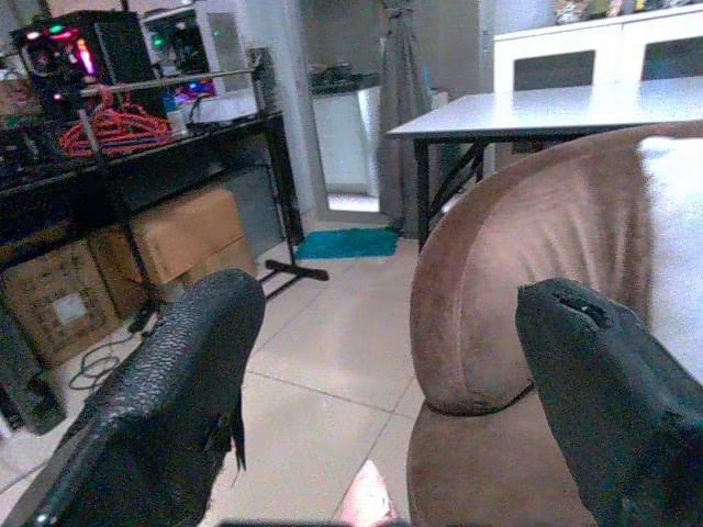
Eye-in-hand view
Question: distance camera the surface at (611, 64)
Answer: Roughly 1331 mm

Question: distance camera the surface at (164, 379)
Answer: Roughly 63 mm

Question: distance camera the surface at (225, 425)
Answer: Roughly 75 mm

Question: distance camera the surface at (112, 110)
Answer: Roughly 1286 mm

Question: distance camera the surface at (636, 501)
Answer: Roughly 65 mm

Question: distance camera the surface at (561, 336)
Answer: Roughly 82 mm

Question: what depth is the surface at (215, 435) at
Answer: Roughly 72 mm

